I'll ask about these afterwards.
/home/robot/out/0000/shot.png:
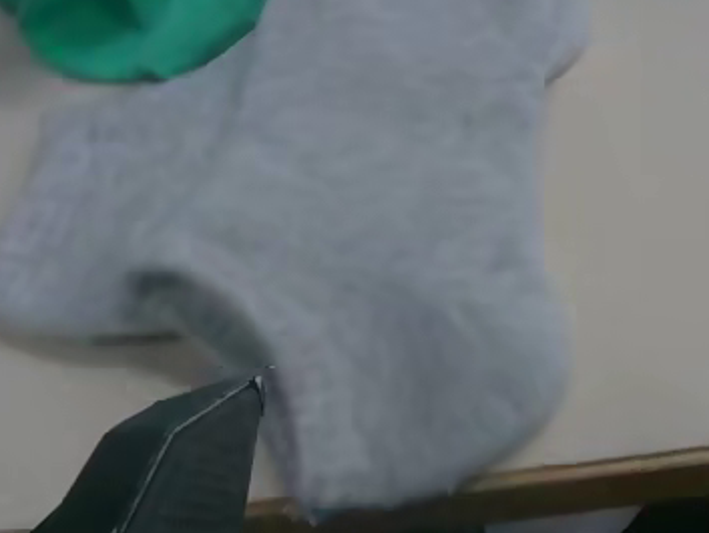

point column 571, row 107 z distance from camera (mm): 201
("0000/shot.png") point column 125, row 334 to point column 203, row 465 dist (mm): 90
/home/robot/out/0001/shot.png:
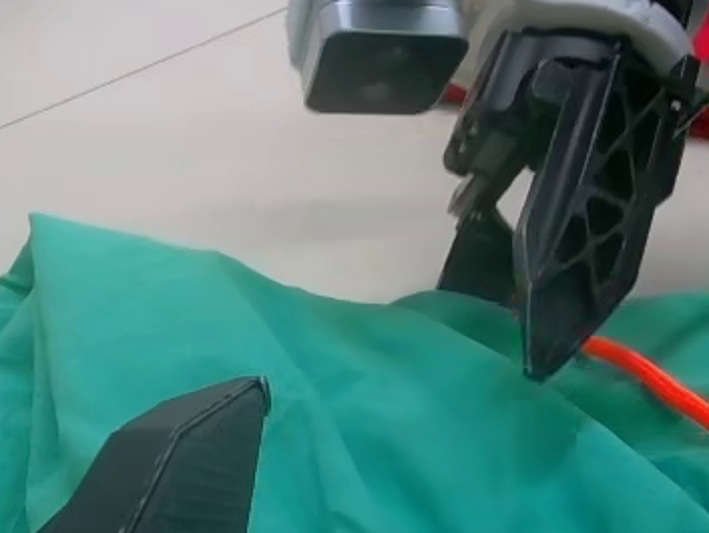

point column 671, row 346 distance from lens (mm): 214
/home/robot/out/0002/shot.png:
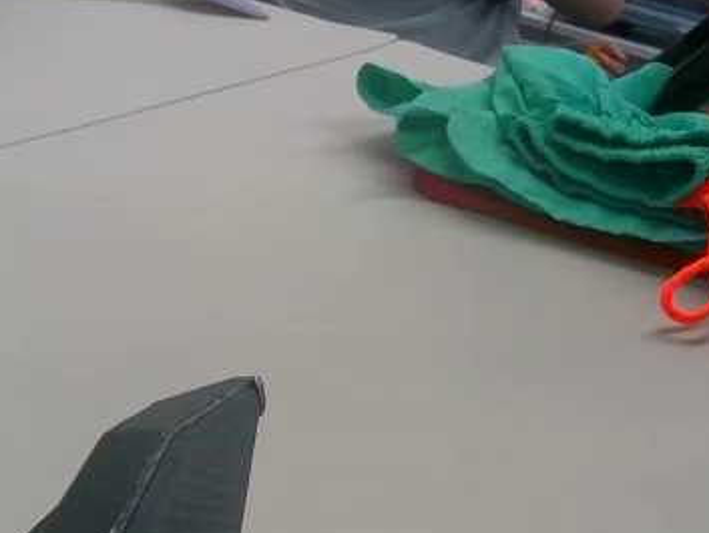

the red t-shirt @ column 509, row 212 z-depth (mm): 399
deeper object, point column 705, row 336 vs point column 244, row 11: point column 244, row 11
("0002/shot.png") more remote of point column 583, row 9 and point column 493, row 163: point column 583, row 9
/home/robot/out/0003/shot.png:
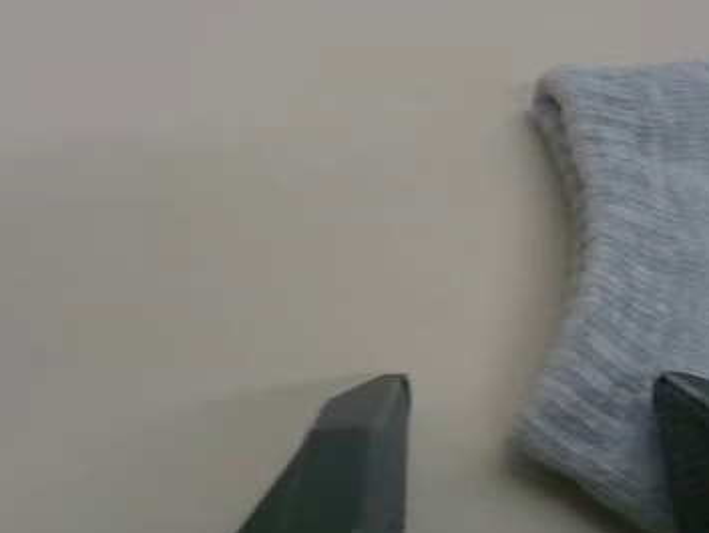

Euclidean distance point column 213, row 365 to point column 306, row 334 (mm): 12
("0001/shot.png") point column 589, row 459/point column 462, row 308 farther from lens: point column 462, row 308
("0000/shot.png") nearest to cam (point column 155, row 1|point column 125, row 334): point column 125, row 334
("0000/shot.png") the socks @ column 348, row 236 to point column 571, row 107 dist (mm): 76
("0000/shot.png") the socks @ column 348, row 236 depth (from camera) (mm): 164
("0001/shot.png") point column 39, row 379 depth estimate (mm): 204
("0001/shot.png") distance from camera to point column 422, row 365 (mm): 210
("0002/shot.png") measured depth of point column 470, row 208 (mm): 408
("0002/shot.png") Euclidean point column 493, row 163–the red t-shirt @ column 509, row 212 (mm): 26
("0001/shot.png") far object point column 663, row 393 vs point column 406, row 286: point column 406, row 286
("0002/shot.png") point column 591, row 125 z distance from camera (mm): 372
